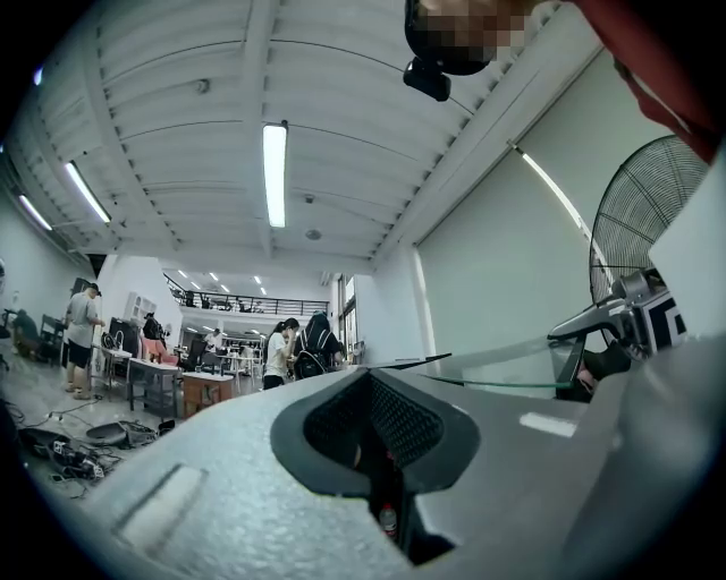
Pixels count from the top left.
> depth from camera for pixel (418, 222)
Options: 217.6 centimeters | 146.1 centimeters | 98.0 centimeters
217.6 centimeters
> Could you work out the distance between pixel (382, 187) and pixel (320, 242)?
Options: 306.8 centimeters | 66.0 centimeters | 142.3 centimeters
142.3 centimeters
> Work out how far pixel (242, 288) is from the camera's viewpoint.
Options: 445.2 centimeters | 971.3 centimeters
445.2 centimeters
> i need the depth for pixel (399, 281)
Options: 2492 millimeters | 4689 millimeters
2492 millimeters
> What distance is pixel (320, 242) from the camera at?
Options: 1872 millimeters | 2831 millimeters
2831 millimeters
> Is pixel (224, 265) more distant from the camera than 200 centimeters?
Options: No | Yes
Yes
